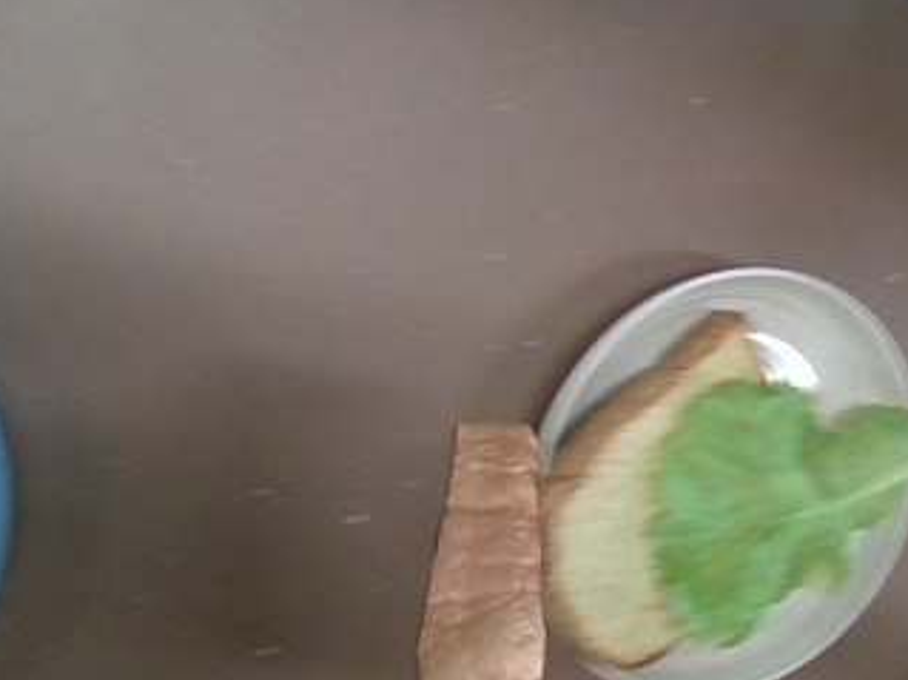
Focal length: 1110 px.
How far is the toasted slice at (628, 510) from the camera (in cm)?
47.8
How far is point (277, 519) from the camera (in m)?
0.44
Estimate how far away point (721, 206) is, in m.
0.49
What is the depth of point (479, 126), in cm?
44.2
